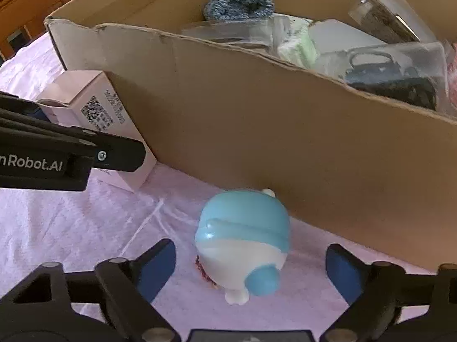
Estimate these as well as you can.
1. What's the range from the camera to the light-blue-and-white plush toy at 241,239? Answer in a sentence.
The distance between the lens and the light-blue-and-white plush toy at 241,239 is 12.8 cm.
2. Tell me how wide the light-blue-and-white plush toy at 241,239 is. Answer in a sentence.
Width-wise, the light-blue-and-white plush toy at 241,239 comes in at 4.1 cm.
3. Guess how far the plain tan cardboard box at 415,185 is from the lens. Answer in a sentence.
The camera is separated from the plain tan cardboard box at 415,185 by 10.3 cm.
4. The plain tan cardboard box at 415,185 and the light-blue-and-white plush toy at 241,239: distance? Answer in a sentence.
The plain tan cardboard box at 415,185 and the light-blue-and-white plush toy at 241,239 are 7.3 cm apart.
